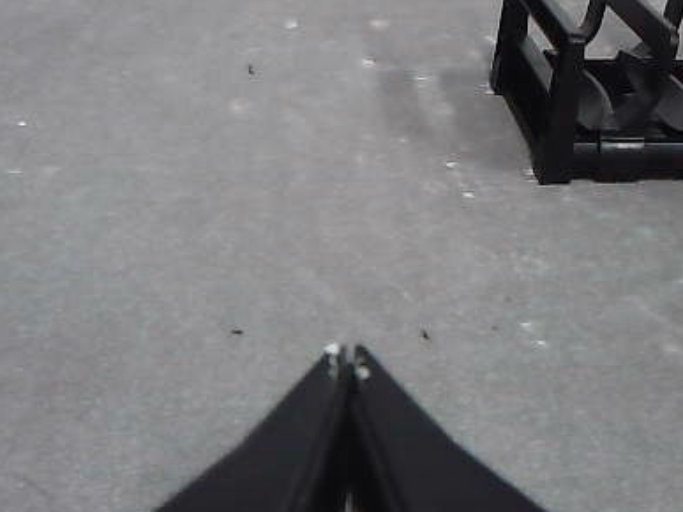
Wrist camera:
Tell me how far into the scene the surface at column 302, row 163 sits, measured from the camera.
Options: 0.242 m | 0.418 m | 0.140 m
0.418 m
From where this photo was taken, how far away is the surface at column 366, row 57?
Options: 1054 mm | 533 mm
533 mm
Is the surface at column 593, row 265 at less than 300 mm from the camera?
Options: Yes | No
No
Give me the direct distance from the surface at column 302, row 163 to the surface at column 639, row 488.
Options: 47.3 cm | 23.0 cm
23.0 cm
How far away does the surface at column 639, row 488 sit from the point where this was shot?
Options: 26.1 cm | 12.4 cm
26.1 cm
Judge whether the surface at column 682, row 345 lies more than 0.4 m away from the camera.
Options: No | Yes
No
